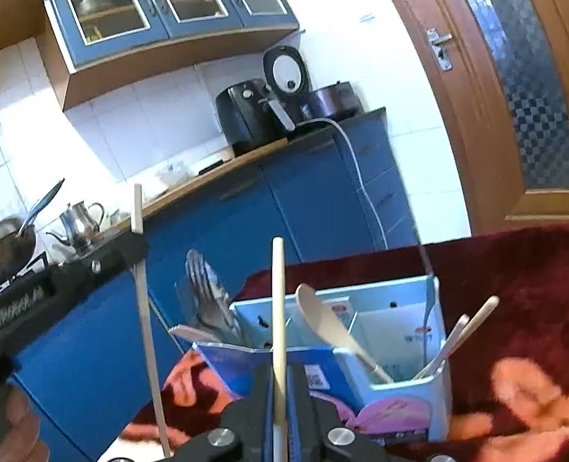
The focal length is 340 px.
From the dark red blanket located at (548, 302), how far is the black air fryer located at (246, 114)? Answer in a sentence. The real-world distance between the dark red blanket located at (548, 302) and the black air fryer located at (246, 114) is approximately 44.9 inches.
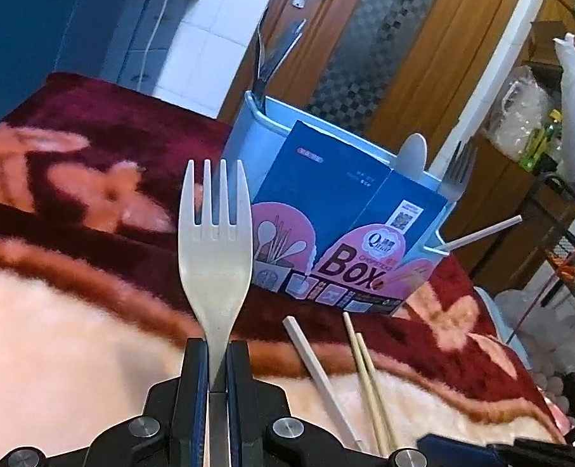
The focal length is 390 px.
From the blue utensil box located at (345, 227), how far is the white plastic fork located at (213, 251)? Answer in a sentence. The real-world distance between the blue utensil box located at (345, 227) and the white plastic fork located at (213, 251) is approximately 5.1 inches.
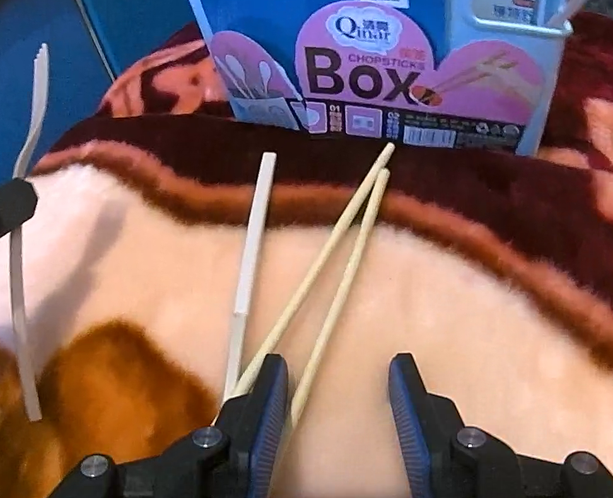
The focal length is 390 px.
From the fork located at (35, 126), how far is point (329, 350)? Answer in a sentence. The real-world distance between the fork located at (35, 126) and point (329, 350) is approximately 6.0 inches.
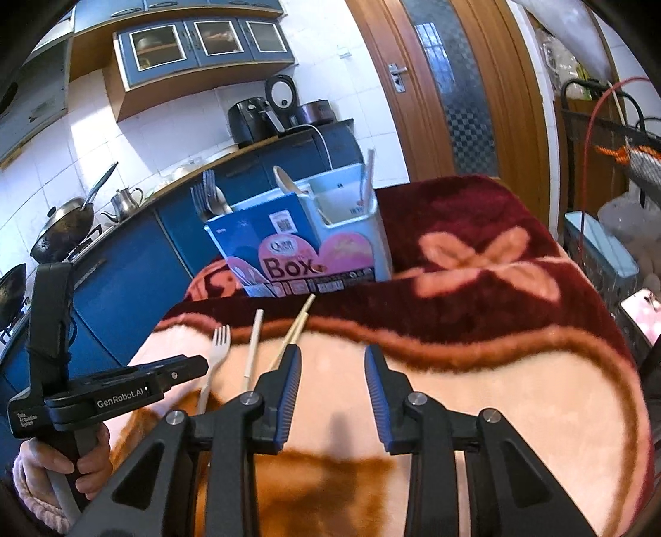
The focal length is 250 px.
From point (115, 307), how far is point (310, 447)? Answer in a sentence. The real-world distance between point (115, 307) and point (310, 447) is approximately 28.8 inches.
